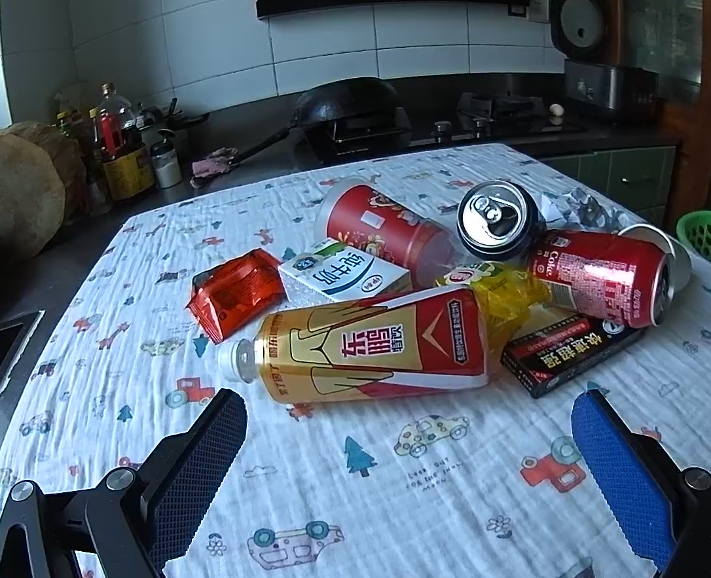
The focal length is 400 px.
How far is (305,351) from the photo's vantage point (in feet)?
0.81

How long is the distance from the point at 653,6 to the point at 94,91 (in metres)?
1.90

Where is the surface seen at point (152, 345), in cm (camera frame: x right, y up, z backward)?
(-20.6, -5.7, -36.7)

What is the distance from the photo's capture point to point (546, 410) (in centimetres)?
24.0

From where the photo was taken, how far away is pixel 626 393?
0.766 ft

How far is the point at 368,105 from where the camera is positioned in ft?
3.11

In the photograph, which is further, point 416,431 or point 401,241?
point 401,241

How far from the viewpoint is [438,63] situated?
3.913ft

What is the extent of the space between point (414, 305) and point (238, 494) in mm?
164

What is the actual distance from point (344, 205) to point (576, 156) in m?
0.80

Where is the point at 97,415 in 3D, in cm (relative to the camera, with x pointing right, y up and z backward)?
(-23.3, -11.1, -29.3)

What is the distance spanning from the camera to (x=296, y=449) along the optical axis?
25.1 cm

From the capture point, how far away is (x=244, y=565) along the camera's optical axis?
18.4 cm

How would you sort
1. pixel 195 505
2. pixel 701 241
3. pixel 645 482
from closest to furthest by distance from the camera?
1. pixel 645 482
2. pixel 195 505
3. pixel 701 241

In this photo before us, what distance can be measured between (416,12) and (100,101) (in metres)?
0.98

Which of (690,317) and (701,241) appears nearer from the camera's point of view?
(690,317)

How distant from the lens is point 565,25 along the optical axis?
1028 mm

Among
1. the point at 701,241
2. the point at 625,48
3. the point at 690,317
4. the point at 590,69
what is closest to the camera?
the point at 690,317

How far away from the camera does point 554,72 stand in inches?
49.64

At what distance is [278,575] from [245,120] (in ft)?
4.03

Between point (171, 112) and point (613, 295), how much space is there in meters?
1.07

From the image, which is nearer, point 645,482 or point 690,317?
point 645,482

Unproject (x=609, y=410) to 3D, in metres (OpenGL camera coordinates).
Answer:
(0.065, -0.032, -0.086)
